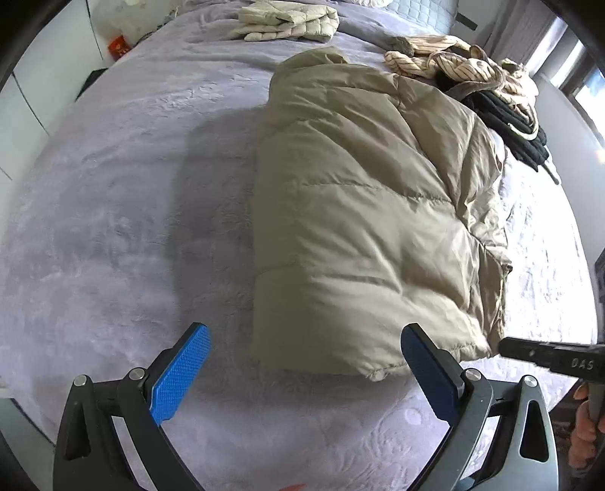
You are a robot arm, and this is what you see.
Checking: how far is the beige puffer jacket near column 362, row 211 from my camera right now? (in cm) 16.1 centimetres
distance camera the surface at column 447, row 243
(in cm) 15.9 centimetres
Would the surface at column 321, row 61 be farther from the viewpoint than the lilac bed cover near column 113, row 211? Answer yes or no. no
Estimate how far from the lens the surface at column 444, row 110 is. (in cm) 16.5 centimetres
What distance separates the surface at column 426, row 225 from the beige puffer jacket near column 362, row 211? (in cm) 5.3 centimetres
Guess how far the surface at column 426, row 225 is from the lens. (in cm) 16.1 centimetres
